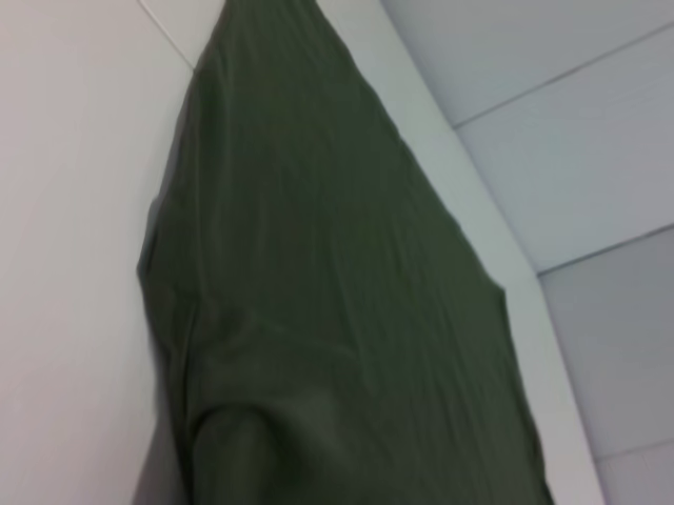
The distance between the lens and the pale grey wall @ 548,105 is 0.935 m.
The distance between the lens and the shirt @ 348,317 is 0.358 m.
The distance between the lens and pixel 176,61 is 0.305 m.
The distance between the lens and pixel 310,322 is 0.314 m.
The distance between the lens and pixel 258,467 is 0.201 m.
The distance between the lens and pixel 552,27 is 0.861 m.
